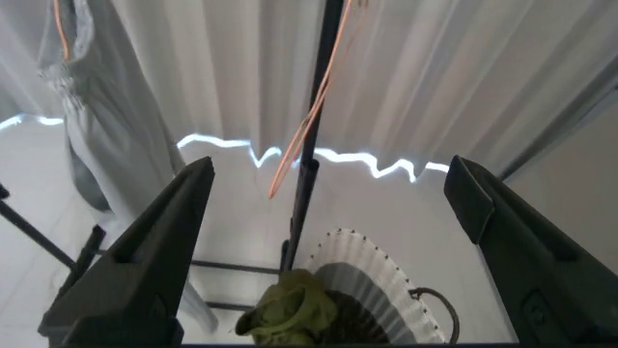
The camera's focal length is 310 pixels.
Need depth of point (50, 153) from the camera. 136.2 cm
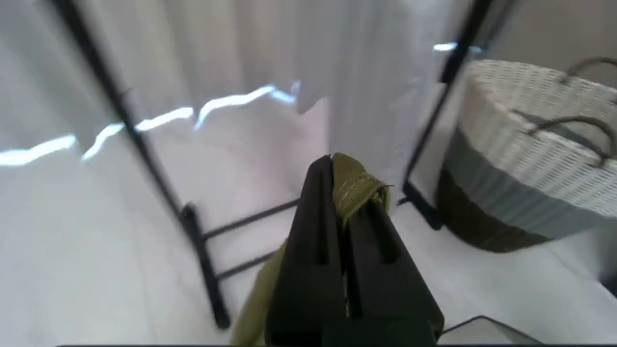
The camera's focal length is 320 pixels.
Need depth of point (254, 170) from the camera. 114.2 cm
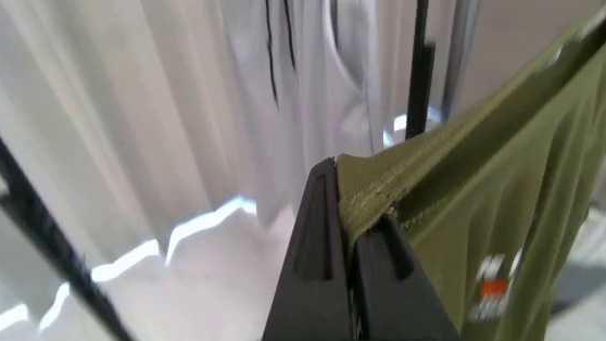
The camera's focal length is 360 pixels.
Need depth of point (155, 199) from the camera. 123.8 cm
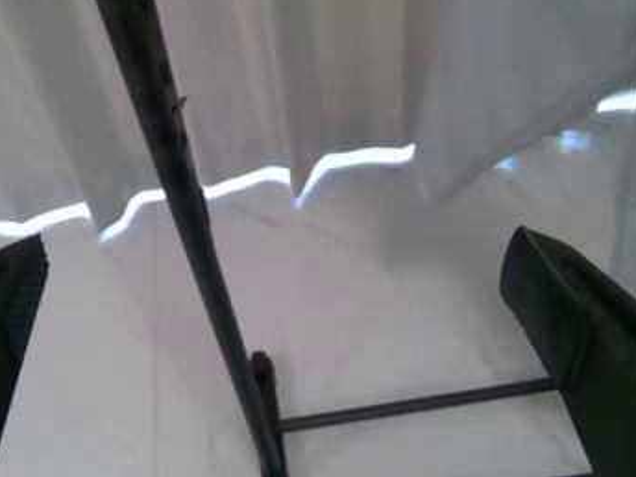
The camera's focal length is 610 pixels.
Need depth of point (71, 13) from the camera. 97.8 cm
